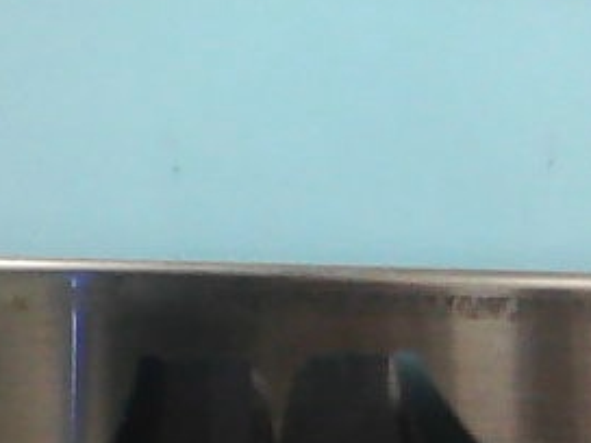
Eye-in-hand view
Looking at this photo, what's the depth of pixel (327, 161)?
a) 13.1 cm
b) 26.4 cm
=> b)
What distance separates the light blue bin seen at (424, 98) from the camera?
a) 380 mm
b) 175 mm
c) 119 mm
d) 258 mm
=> d)
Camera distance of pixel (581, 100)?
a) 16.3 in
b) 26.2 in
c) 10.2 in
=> c)
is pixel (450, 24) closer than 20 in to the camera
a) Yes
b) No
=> a)
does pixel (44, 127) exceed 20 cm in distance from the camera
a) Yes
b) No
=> a)
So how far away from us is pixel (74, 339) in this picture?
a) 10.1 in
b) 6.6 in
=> a)
